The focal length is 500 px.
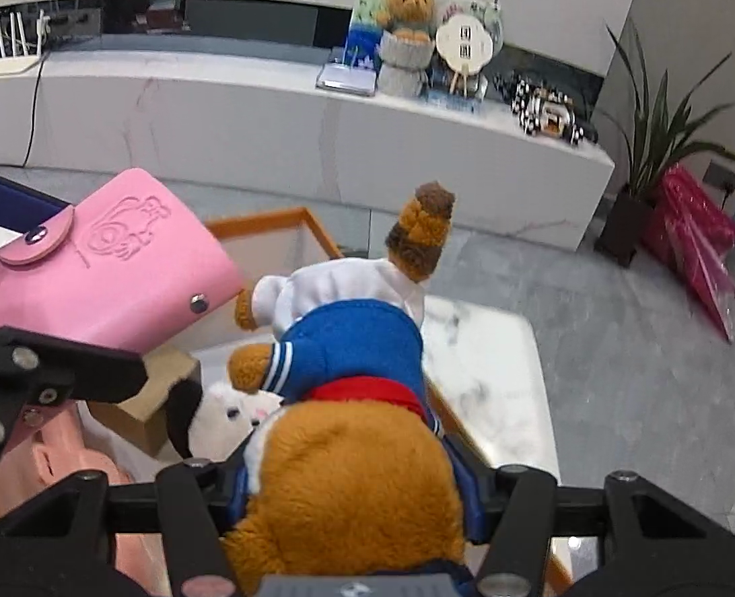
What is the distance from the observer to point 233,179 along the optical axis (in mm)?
1306

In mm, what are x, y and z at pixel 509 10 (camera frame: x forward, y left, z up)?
(1205, -395, 806)

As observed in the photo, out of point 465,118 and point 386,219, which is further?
point 386,219

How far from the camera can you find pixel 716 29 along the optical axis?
3.695ft

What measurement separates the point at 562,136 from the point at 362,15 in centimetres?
62.9

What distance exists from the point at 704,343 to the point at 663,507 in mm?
1467

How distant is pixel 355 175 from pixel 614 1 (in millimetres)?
929

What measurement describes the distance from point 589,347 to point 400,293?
43.24 inches

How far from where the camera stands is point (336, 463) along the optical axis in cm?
9.6

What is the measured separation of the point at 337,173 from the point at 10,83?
100.4cm

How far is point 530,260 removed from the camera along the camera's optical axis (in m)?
1.326

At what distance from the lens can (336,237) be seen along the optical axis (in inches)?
48.39

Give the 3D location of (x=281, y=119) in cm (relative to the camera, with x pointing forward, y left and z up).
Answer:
(119.7, 21.3, 44.9)

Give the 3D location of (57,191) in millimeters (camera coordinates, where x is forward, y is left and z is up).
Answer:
(1190, 854, 308)

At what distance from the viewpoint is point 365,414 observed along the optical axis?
0.106 m

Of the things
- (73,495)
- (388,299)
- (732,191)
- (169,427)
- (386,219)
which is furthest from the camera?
(732,191)

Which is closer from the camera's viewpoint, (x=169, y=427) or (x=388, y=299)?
(x=388, y=299)

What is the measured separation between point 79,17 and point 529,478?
1.691 m

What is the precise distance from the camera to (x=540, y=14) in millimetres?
1202

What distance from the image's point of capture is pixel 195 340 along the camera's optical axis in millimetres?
356

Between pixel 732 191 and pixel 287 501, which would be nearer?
pixel 287 501

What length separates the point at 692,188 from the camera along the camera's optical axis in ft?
4.658

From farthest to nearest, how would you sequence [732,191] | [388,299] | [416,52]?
1. [732,191]
2. [416,52]
3. [388,299]
